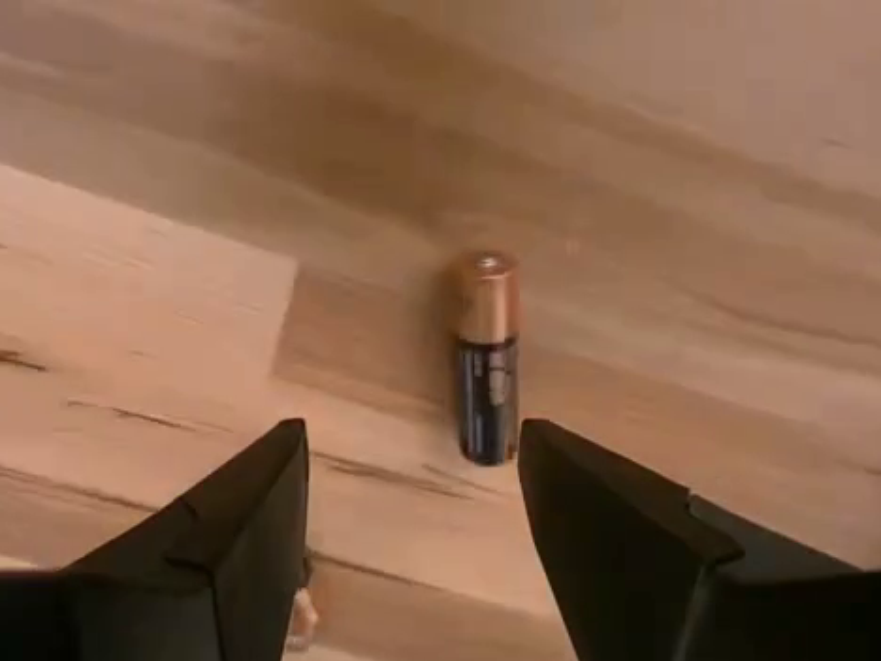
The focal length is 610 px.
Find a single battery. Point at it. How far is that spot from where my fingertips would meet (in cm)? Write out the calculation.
Where the fingertips would meet: pixel (424, 443), depth ≈ 10.9 cm
Single battery: pixel (482, 383), depth ≈ 13.8 cm
Ahead = object depth − fingertip depth = 13.8 − 10.9 = 2.9 cm
Right of the fingertips ≈ 1.6 cm
Down from the fingertips ≈ -0.9 cm
Total distance = √(ahead² + right² + down²) = √(2.9² + 1.6² + (-0.9)²) = 3.4 cm
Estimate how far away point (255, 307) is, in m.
0.141
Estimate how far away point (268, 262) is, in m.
0.136
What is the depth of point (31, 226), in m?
0.136
